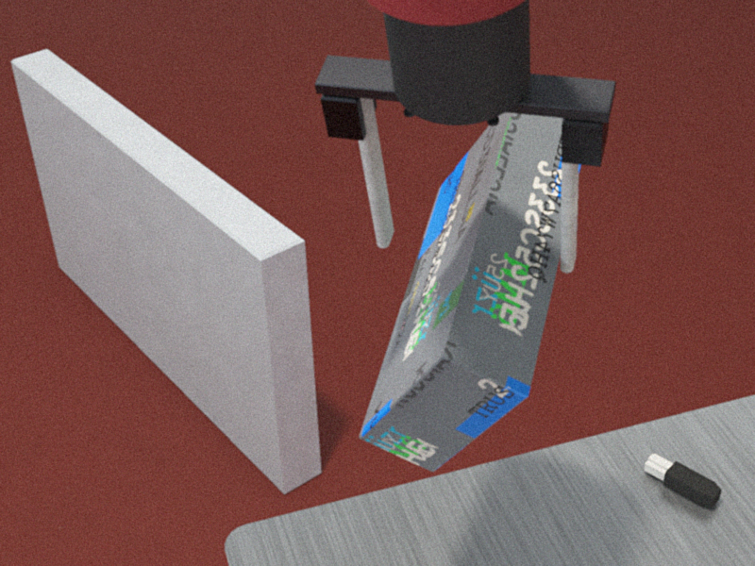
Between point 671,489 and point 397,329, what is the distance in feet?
0.884

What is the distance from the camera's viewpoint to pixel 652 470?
742 mm

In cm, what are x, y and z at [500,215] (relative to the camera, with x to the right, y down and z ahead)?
(5.6, -3.1, 51.7)

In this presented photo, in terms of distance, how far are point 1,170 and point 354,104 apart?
2158mm

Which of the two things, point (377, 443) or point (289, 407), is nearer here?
point (377, 443)

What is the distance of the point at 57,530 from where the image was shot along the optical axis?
5.372 feet

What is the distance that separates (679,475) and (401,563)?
0.624 ft

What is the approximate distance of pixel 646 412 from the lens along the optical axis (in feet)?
5.938

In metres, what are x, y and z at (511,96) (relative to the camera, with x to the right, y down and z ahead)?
(0.052, -0.072, 0.437)

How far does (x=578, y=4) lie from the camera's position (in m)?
3.117

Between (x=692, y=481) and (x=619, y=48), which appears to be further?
(x=619, y=48)

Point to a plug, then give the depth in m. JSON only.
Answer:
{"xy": [684, 481], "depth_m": 0.726}

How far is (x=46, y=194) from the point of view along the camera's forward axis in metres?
2.040

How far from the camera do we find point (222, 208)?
151.6 cm

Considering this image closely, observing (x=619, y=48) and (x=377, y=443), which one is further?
(x=619, y=48)

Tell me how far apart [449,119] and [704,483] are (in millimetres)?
390

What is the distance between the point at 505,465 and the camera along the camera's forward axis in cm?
75.8

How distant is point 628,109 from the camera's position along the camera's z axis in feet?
8.606
